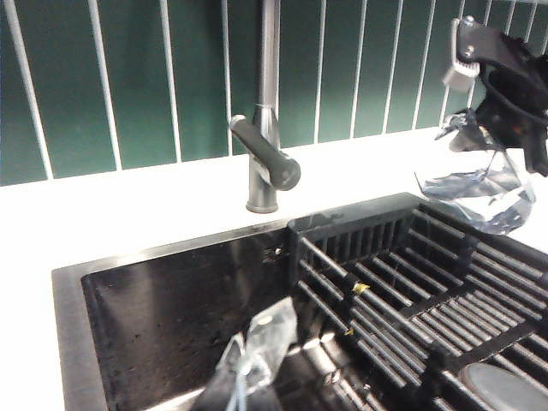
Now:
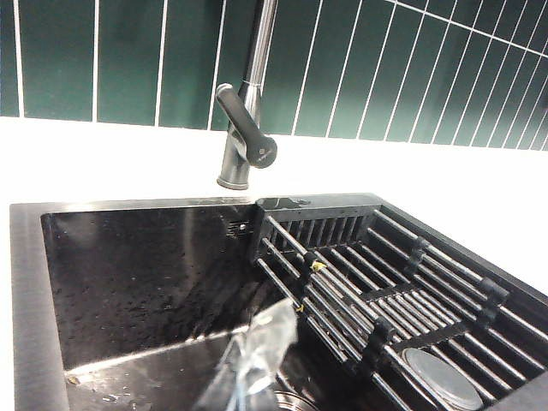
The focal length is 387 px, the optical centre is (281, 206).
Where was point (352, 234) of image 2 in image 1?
[393, 238]
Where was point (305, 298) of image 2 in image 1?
[352, 320]
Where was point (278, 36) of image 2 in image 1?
[285, 49]
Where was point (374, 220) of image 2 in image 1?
[415, 220]
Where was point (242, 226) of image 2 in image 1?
[278, 250]
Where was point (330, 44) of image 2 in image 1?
[340, 44]
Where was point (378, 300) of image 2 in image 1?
[430, 309]
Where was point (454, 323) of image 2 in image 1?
[517, 324]
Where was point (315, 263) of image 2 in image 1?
[357, 285]
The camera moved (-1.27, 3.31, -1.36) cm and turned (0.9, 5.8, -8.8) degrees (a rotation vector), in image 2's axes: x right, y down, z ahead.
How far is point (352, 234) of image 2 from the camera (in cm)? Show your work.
Match in image 1: (393, 238)
Lens distortion: small
Corrected for the turn = (393, 238) rotated by (-0.9, -5.8, 8.8) degrees = (345, 257)
Shift in y = 257 − 234 = 23 px
Pixels from centre = 257 − 206 = 51 px
Depth = (focal length × move down − pixels from centre × move ahead) ÷ shift = (387 × 3.31 − 51 × (-1.36)) ÷ 23 = (1280.97 − (-69.36)) ÷ 23 = 1350.33 ÷ 23 = 58.7 cm
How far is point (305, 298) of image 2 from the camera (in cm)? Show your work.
Match in image 1: (352, 320)
Lens distortion: small
Corrected for the turn = (352, 320) rotated by (-0.9, -5.8, 8.8) degrees = (294, 332)
Shift in y = 332 − 298 = 34 px
Pixels from centre = 332 − 206 = 126 px
Depth = (focal length × move down − pixels from centre × move ahead) ÷ shift = (387 × 3.31 − 126 × (-1.36)) ÷ 34 = (1280.97 − (-171.36)) ÷ 34 = 1452.33 ÷ 34 = 42.7 cm
